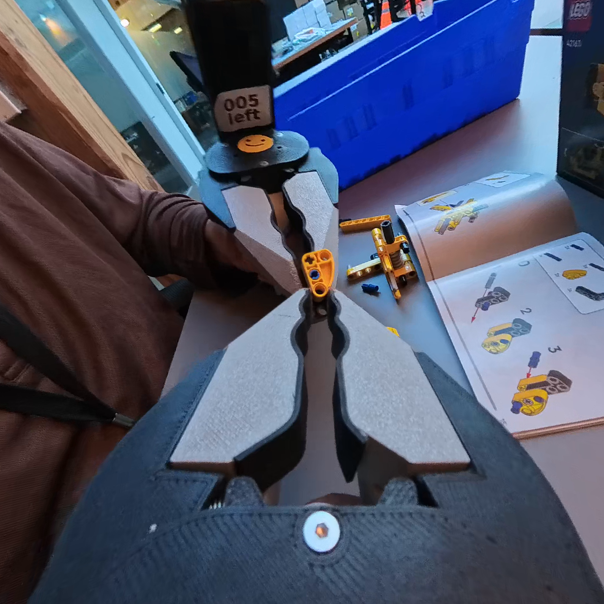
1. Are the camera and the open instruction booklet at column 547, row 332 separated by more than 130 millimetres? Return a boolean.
True
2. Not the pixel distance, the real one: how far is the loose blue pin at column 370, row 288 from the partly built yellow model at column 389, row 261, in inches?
~1.2 inches.
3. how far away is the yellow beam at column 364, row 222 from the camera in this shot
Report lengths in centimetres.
~31.6 centimetres.
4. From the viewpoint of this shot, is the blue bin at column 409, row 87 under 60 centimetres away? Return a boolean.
True
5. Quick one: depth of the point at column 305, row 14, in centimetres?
~315.9 centimetres.
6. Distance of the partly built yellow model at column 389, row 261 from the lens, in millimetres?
~225 millimetres.
